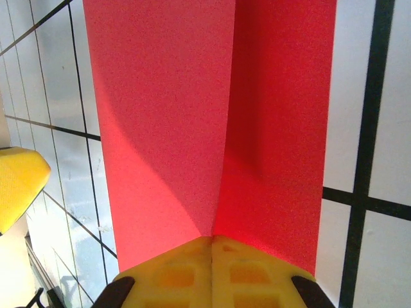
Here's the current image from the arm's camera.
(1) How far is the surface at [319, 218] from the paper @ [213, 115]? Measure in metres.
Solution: ~0.051 metres
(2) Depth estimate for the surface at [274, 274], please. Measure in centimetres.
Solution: ~6.4 centimetres
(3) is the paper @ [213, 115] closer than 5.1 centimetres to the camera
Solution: no
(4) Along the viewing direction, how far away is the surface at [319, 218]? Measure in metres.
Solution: ~0.081 metres
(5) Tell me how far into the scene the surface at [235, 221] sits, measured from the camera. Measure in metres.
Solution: ~0.107 metres
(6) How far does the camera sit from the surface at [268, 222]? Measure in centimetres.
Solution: ~9.6 centimetres
